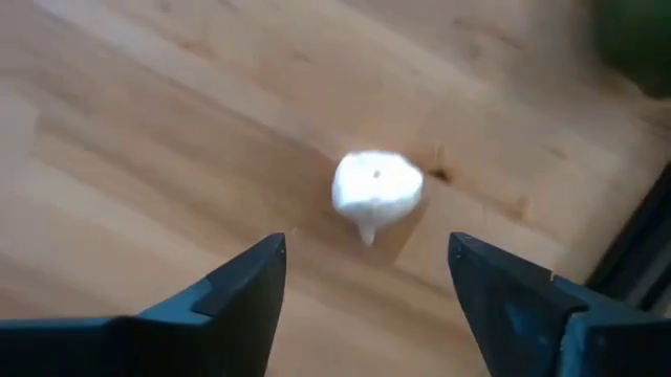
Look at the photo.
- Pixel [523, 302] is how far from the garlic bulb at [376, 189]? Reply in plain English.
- The actual distance between the garlic bulb at [376, 189] and pixel [523, 302] is close to 6.5 cm.
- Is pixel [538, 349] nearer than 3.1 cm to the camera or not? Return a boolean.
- false
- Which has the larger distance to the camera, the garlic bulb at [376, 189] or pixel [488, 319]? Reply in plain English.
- When the garlic bulb at [376, 189] and pixel [488, 319] are compared by camera distance, the farther is the garlic bulb at [376, 189].
